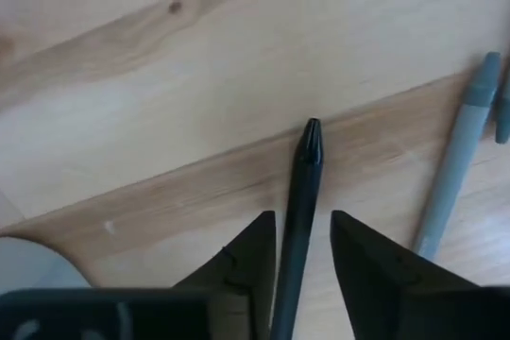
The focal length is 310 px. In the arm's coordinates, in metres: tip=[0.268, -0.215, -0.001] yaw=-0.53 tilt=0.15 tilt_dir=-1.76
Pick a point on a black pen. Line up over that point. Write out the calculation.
Black pen: pixel (300, 204)
Going straight down, the gripper lands at: (303, 221)
Offset right in the image ~ -0.001 m
Offset up in the image ~ 0.008 m
Image right, in the arm's axes = (cos(yaw), sin(yaw)) = (cos(-0.53), sin(-0.53)) = (0.863, -0.506)
Image up, in the arm's axes = (-sin(yaw), cos(yaw)) = (0.506, 0.863)
Move = offset right * image right + offset up * image up = -0.001 * (0.863, -0.506) + 0.008 * (0.506, 0.863) = (0.003, 0.007) m
New position = tip + move = (0.268, -0.215) + (0.003, 0.007) = (0.271, -0.208) m
Length of the move = sqrt(0.003**2 + 0.007**2) = 0.008 m
Lined up before moving (within 0.02 m)? 0.008 < 0.02, so yes
